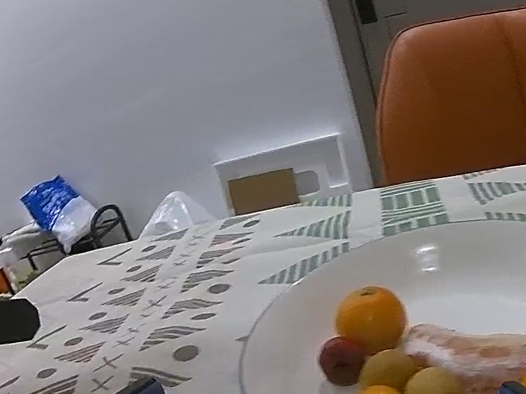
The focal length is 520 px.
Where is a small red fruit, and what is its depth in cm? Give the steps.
Position in the image: (341, 359)
Edge pixels: (331, 384), (348, 340)
Span in the image = sqrt((348 - 331)^2 + (384 - 340)^2) = 47 px
Physical span ≈ 2.5 cm
Depth = focal length * physical span / span in the image = 520 * 2.5 / 47 = 27.7 cm
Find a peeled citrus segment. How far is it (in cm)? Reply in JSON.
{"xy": [491, 353], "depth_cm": 22.9}
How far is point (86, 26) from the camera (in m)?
1.625
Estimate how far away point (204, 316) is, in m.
0.374
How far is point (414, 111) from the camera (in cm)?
68.7
